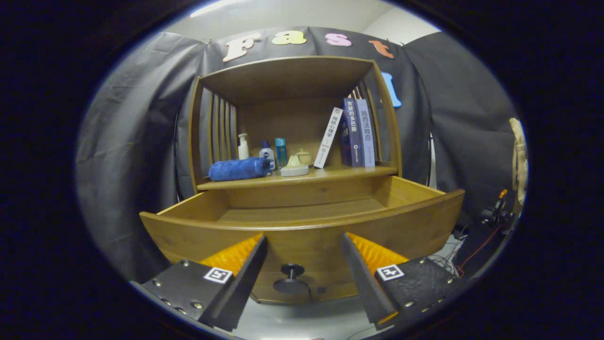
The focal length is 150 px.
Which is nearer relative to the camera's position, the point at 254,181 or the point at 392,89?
the point at 254,181

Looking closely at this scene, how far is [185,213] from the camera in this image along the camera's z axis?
252 millimetres

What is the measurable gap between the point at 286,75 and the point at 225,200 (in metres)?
0.521

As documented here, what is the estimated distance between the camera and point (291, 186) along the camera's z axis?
46.4 centimetres

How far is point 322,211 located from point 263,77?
0.528 metres

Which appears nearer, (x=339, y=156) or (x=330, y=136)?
(x=330, y=136)

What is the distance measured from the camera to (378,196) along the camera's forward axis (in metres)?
0.439

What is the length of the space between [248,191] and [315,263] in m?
0.376

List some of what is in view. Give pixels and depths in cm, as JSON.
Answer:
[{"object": "wooden drawer", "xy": [302, 236], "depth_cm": 14.5}, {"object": "pale ceramic pot", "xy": [305, 157], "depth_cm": 57.5}, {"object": "pump bottle", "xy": [242, 147], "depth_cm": 58.7}, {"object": "rolled blue towel", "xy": [239, 168], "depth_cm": 38.9}]

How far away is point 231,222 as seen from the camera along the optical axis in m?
0.377

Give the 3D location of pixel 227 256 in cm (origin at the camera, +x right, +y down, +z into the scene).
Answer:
(-6.0, 7.1, 9.3)

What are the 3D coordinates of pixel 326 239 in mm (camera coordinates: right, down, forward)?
(22, 75, 146)

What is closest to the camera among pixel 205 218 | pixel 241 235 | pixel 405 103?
pixel 241 235

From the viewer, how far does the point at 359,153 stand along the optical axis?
0.473 meters

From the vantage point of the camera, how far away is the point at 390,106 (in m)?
0.318

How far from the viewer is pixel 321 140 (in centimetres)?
68.0

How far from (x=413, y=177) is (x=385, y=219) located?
0.879 meters

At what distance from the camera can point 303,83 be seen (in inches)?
19.11
